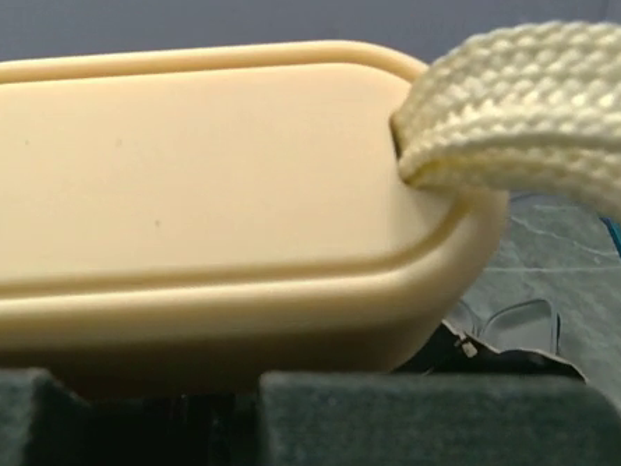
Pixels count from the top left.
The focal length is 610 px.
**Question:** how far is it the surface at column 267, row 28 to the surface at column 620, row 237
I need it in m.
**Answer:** 0.390

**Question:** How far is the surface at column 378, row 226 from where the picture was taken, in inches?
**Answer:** 2.6

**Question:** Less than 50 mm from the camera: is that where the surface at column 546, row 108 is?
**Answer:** no

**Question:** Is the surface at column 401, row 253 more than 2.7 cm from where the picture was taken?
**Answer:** yes

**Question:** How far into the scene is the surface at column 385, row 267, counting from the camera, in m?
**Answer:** 0.065

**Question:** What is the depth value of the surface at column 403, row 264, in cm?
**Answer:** 6.6

